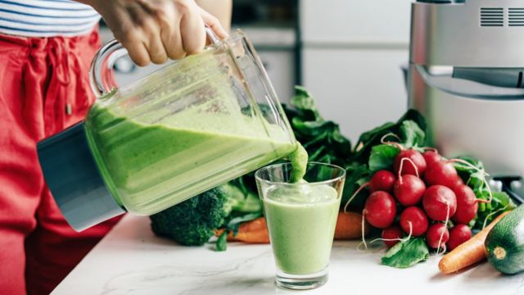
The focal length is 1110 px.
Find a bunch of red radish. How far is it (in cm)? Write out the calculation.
Location: (421, 201)
Edge pixels: (363, 185), (475, 215)
Size in pixels = sqrt((475 - 363)^2 + (215 - 185)^2) = 116 px
Physical size: about 12.1 cm
Distance = focal length * physical size / size in pixels = 1110 * 12.1 / 116 = 115.8 cm
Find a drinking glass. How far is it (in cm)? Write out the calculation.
Location: (300, 221)
Edge pixels: (302, 288), (307, 165)
Size in pixels = sqrt((307 - 302)^2 + (288 - 165)^2) = 123 px
Physical size: about 12.0 cm
Distance = focal length * physical size / size in pixels = 1110 * 12.0 / 123 = 108.3 cm
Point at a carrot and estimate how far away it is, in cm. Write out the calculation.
Location: (262, 235)
Edge pixels: (214, 233), (367, 225)
Size in pixels = sqrt((367 - 214)^2 + (233 - 225)^2) = 153 px
Physical size: about 16.6 cm
Distance = focal length * physical size / size in pixels = 1110 * 16.6 / 153 = 120.4 cm
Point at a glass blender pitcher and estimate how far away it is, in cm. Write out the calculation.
Location: (165, 134)
Edge pixels: (47, 183), (271, 88)
Size in pixels = sqrt((271 - 47)^2 + (183 - 88)^2) = 243 px
Physical size: about 22.2 cm
Distance = focal length * physical size / size in pixels = 1110 * 22.2 / 243 = 101.4 cm
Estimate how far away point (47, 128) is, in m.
1.299
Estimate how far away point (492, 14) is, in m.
1.214
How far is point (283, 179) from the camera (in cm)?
111.0
